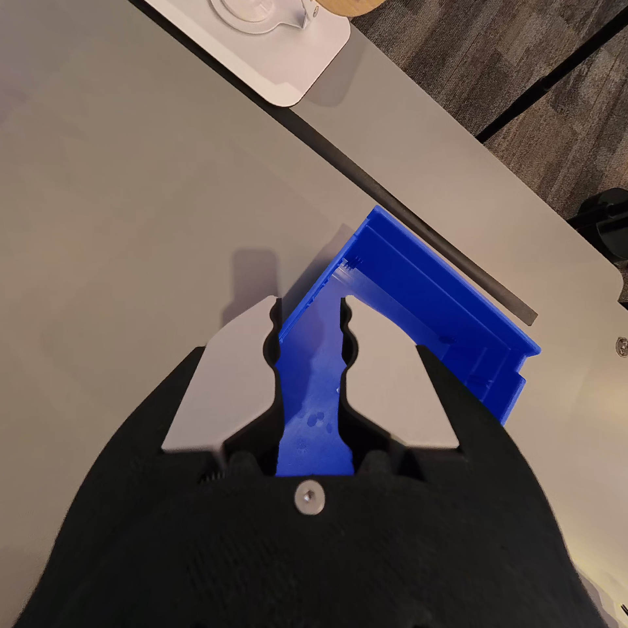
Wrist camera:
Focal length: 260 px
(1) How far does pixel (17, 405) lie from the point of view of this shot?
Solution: 0.245 metres
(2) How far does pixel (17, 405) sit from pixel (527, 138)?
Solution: 2.007 metres
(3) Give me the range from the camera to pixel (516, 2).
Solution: 1.398 metres
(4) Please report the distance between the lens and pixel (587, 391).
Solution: 0.403 metres
